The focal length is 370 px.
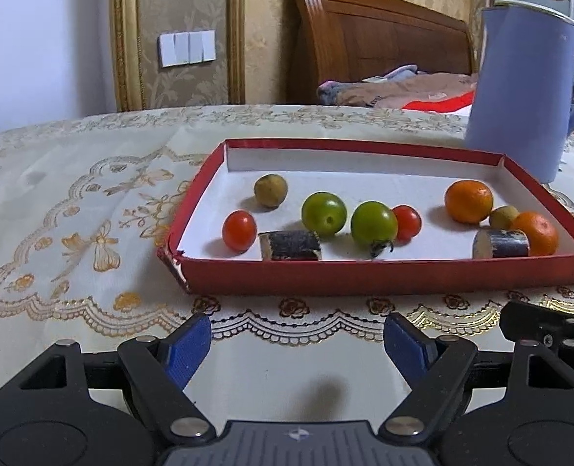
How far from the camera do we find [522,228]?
9.49 inches

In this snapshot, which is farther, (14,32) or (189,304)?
(14,32)

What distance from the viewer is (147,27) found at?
2.556ft

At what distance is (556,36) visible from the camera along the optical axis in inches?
12.27

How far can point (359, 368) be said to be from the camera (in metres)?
0.180

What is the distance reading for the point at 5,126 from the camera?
680 millimetres

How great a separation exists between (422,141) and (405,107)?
610mm

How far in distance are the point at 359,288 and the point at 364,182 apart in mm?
167

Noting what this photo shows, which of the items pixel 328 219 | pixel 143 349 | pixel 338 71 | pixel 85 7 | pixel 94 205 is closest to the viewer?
pixel 143 349

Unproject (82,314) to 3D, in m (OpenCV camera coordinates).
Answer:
(-0.129, 0.051, 0.202)

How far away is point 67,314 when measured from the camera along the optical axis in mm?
201

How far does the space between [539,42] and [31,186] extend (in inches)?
25.19

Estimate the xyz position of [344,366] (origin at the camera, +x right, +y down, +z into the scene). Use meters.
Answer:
(0.029, 0.070, 0.181)

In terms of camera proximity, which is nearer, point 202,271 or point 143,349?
point 143,349

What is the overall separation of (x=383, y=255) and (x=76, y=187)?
321 millimetres

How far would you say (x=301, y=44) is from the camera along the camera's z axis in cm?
115.0

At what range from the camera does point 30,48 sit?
2.133ft
